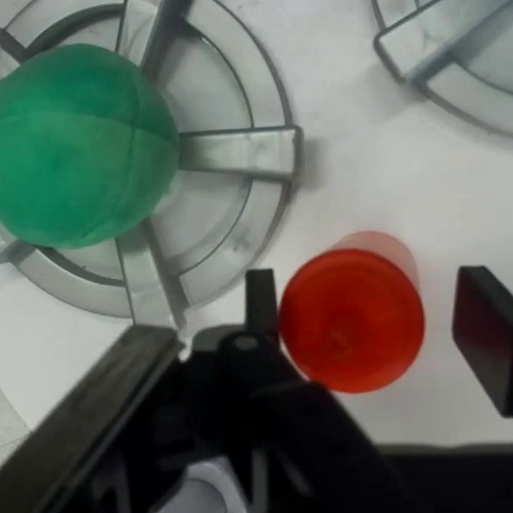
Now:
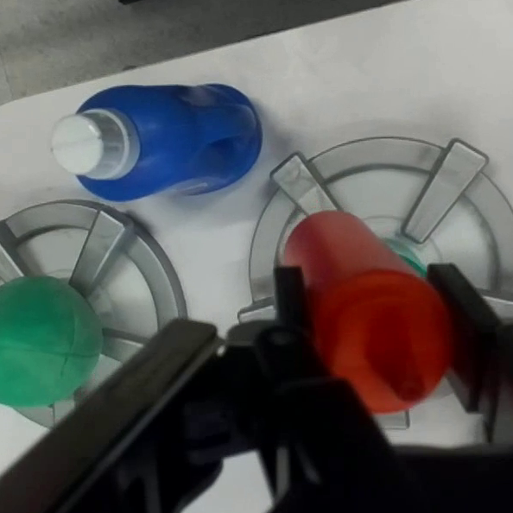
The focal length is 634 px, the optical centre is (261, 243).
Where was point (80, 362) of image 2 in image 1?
[158, 147]
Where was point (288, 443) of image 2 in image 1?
on the gripper
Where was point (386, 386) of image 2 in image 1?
moved
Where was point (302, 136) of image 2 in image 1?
out of view
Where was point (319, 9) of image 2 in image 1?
out of view
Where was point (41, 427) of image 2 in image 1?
[110, 334]
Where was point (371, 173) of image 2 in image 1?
out of view
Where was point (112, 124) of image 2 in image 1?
out of view
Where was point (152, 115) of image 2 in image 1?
out of view
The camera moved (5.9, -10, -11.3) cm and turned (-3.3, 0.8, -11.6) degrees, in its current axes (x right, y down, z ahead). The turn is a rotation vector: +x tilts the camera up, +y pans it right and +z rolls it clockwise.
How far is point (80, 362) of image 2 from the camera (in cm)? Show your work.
In image 1: (158, 147)
Lens distortion: small
Corrected for the turn = (158, 147) rotated by (3.3, -0.8, 11.6) degrees = (173, 89)
Disparity in y = 89 - 362 = -273 px
Pixels from centre = 89 - 243 = -154 px
Depth = (focal length * move down - pixels from centre * move ahead) / disparity = (634 * (-10) - (-154) * (-11.3)) / (-273) = (-6340 - 1740.2) / (-273) = -8080.2 / (-273) = 29.6 cm
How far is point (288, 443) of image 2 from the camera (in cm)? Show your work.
In image 1: it moves with the camera, so can't triangulate
Depth ≈ 9.5 cm
